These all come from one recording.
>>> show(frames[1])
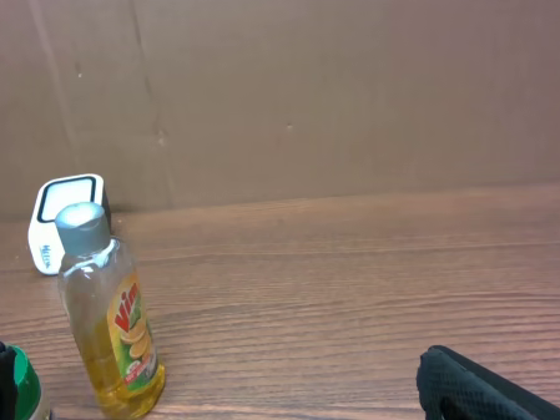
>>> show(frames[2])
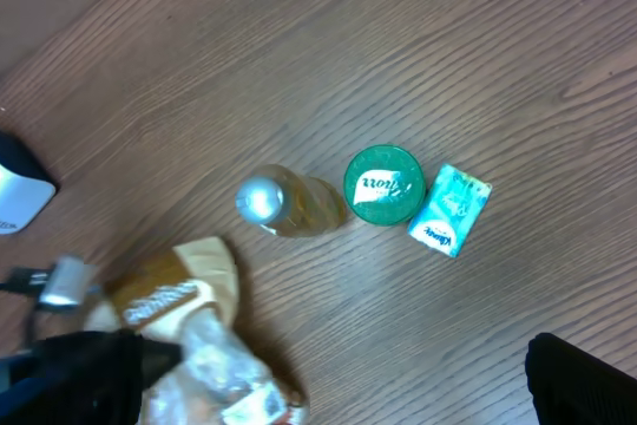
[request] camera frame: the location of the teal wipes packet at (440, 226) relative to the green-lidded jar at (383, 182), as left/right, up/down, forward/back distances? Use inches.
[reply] 2.3 inches right / 1.4 inches down / 2.1 inches forward
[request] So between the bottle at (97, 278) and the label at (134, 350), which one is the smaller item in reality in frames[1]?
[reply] The label
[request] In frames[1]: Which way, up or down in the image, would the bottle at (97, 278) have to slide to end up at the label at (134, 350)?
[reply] Down
